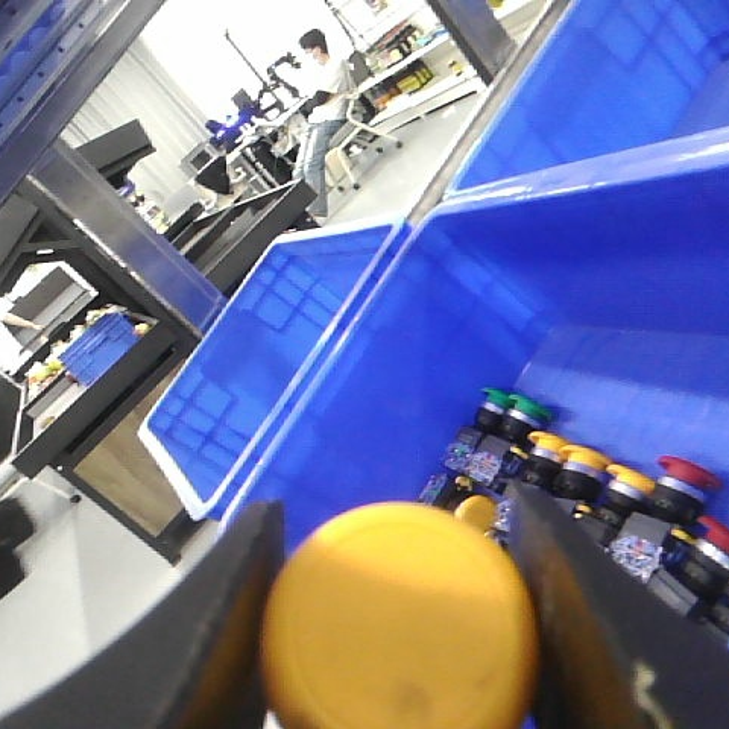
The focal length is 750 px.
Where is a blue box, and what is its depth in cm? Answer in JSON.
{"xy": [628, 75], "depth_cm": 69.0}
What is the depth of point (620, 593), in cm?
8.4
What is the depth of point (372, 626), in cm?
9.5
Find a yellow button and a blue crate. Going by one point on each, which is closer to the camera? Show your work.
Yellow button: at (398, 623), depth ≈ 9.5 cm
Blue crate: at (224, 409), depth ≈ 101.2 cm
Compare the depths: 9.5 < 101.2
Closer: yellow button
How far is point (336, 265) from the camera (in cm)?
91.1
